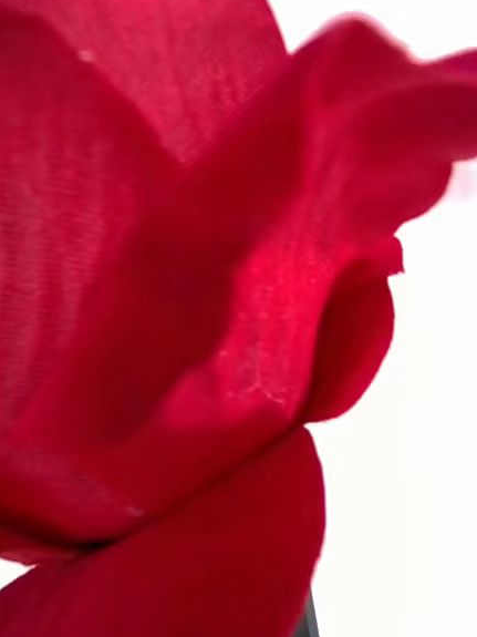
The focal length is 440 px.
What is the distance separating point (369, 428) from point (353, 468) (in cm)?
2.2

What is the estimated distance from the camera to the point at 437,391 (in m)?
0.226

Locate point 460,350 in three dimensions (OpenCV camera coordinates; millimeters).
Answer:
(118, 17, 228)

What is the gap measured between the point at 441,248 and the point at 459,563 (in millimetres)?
173

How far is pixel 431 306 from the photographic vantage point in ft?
0.729

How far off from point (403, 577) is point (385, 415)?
91 mm

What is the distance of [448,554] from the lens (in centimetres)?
23.3

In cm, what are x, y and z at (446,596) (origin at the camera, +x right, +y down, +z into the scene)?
(11.5, 15.4, 23.3)

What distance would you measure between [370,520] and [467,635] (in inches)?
3.74

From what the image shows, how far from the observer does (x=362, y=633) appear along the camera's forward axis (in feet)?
0.731

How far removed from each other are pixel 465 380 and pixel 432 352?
27 millimetres

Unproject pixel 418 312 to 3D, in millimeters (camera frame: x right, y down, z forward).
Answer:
(92, -3, 221)

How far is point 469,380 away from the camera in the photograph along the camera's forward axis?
0.230 meters

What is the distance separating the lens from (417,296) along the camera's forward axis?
0.723 ft

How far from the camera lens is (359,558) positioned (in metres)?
0.221

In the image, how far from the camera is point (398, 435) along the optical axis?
0.222m

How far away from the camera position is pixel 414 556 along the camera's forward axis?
22.8 cm
